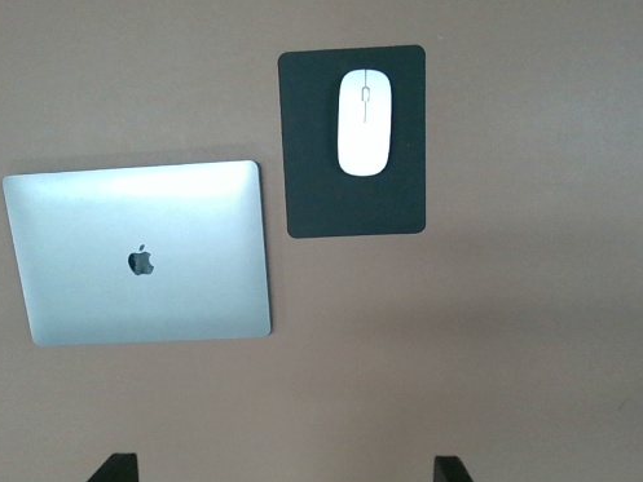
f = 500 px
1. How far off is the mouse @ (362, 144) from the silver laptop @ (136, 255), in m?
0.30 m.
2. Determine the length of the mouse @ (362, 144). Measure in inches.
4 in.
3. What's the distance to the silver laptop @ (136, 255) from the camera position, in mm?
607 mm.
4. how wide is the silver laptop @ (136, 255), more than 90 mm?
Yep.
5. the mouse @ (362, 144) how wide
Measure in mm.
58 mm.
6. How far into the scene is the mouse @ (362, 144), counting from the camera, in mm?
563 mm.
